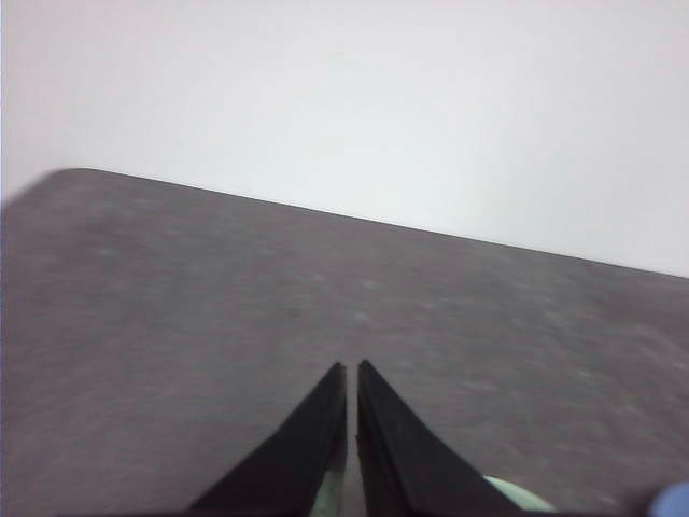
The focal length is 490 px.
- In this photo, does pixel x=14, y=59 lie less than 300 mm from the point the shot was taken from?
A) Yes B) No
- B
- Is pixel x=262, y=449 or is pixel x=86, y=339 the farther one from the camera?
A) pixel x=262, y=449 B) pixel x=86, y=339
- B
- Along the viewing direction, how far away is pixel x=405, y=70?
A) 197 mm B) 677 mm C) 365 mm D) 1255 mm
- B
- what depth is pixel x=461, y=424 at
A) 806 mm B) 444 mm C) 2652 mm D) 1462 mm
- B
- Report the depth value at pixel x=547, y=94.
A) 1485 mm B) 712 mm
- B
